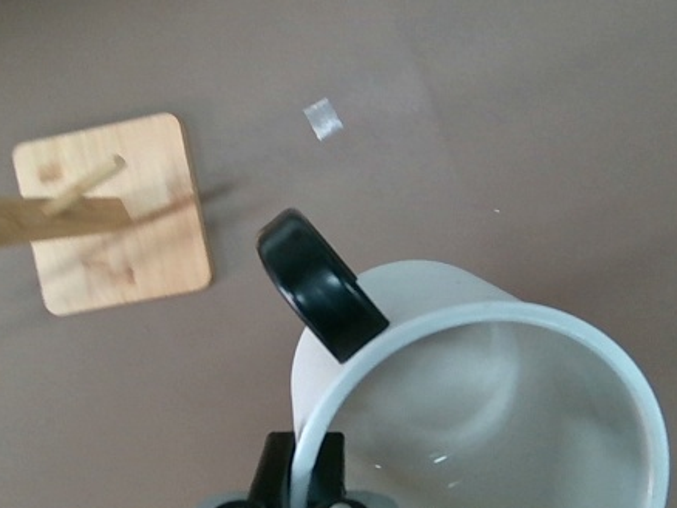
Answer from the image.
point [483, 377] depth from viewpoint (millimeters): 220
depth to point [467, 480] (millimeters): 217
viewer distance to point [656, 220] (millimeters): 507
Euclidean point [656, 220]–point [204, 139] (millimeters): 400
